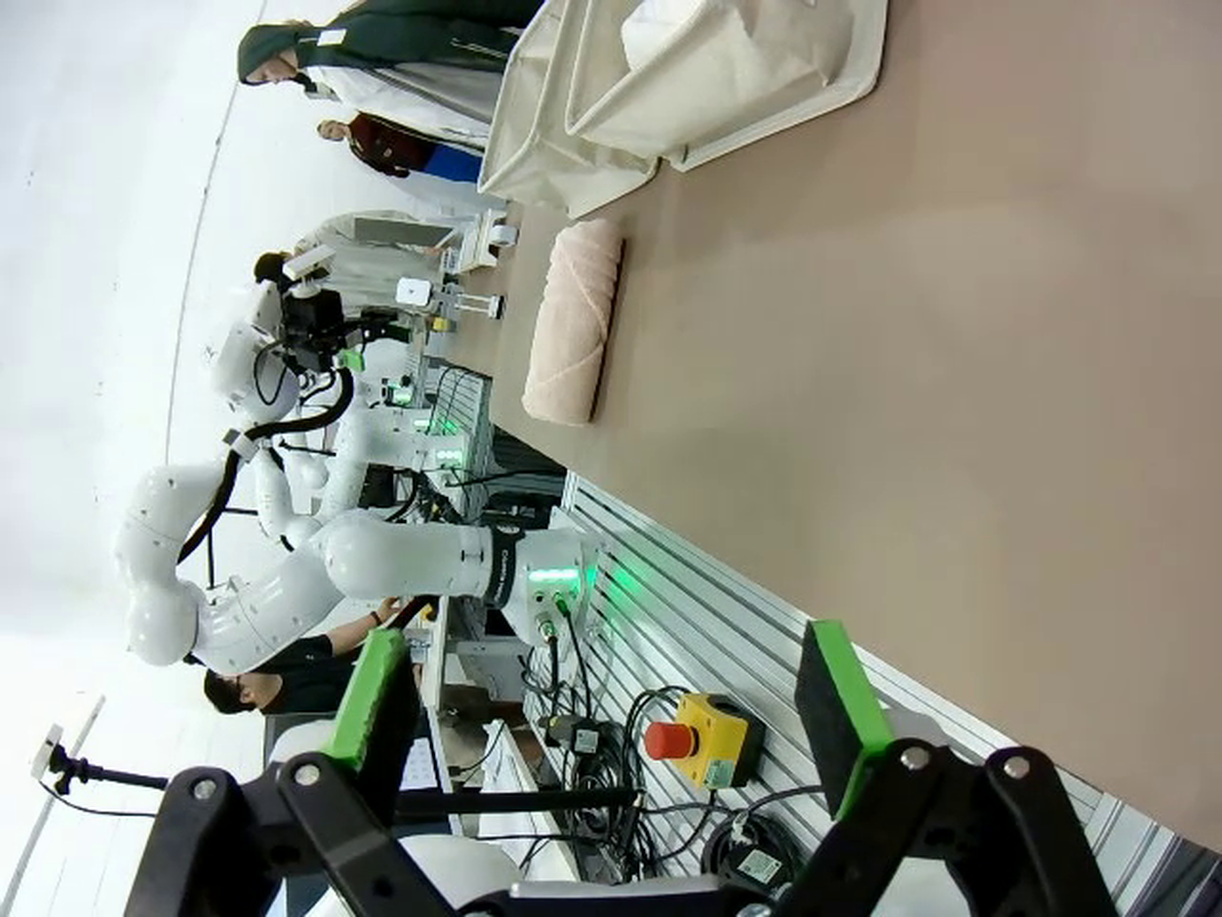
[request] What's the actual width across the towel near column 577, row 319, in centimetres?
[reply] From the image, the width of the towel near column 577, row 319 is estimated at 7.7 cm.
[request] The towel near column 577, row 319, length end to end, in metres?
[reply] Measured along its longest side, the towel near column 577, row 319 is about 0.213 m.
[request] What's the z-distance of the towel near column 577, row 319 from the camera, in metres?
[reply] Relative to the camera, the towel near column 577, row 319 sits at a depth of 0.690 m.
